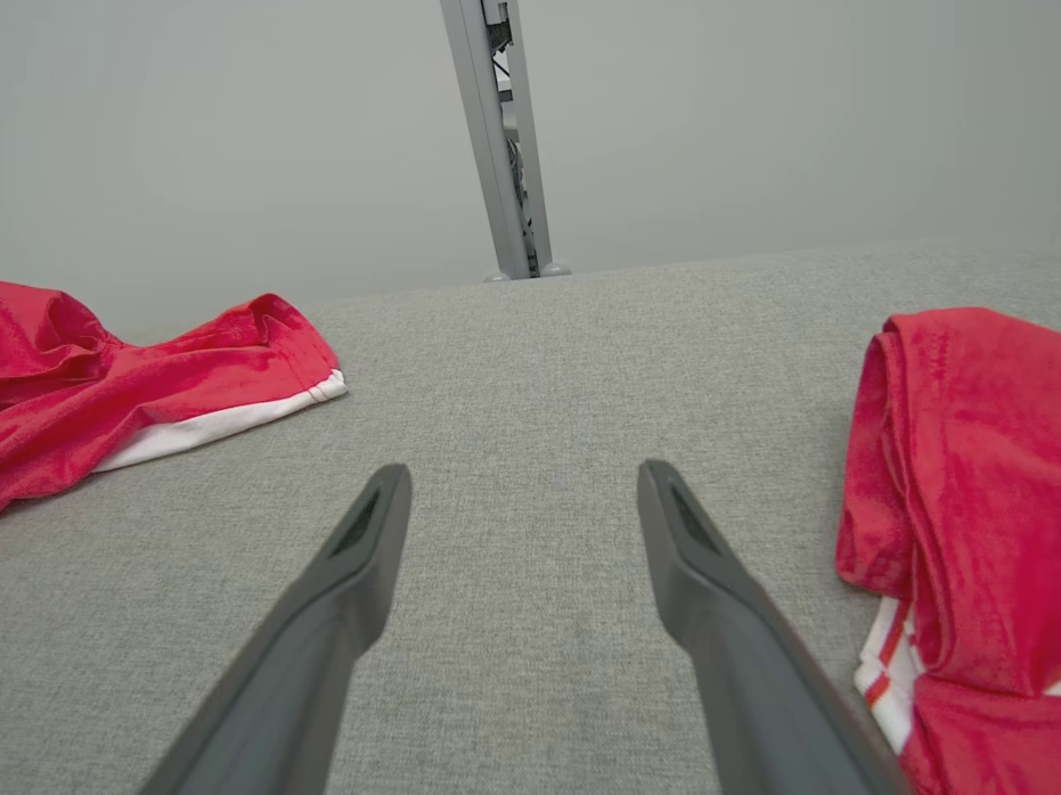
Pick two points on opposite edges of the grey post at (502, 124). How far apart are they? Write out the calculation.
Real span: about 6.7 cm
Edges: (469, 130), (533, 119)
Apparent span = sqrt((533 - 469)^2 + (130 - 119)^2) = 65 px
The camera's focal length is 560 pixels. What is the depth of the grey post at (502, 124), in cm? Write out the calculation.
Depth = focal length * real span / apparent span = 560 * 6.7 / 65 = 57.7 cm
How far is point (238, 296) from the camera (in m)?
0.723
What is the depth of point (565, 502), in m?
0.212
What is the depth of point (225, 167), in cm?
62.0
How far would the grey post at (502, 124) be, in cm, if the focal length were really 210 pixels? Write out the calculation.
Depth = focal length * real span / apparent span = 210 * 6.7 / 65 = 21.6 cm
